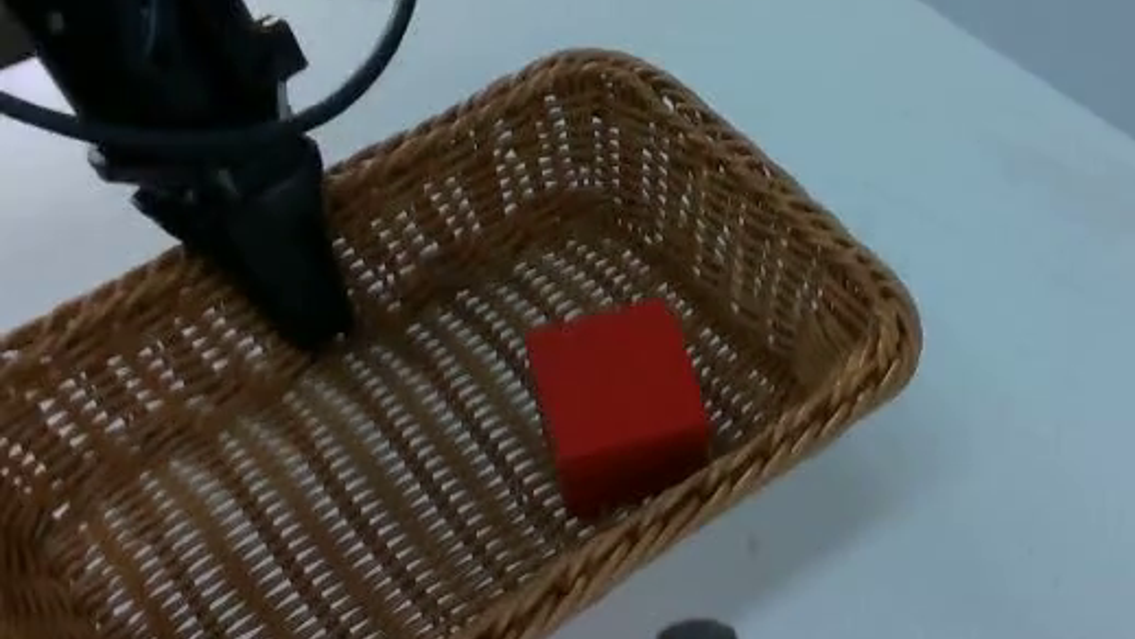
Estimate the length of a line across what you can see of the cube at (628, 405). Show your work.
True size ≈ 6.1 cm
Endpoints: (546, 428), (698, 387)
Size in the image = √((698 - 546)² + (428 - 387)²) = 157 px
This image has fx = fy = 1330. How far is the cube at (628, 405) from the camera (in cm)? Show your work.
Distance from the camera = focal length · true size / size in the image = 1330 · 6.1 / 157 = 51.7 cm
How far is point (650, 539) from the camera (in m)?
0.443
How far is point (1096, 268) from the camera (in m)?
0.739
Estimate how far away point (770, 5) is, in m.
0.898
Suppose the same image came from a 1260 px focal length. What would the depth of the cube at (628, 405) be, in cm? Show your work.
Distance from the camera = focal length · true size / size in the image = 1260 · 6.1 / 157 = 49.0 cm
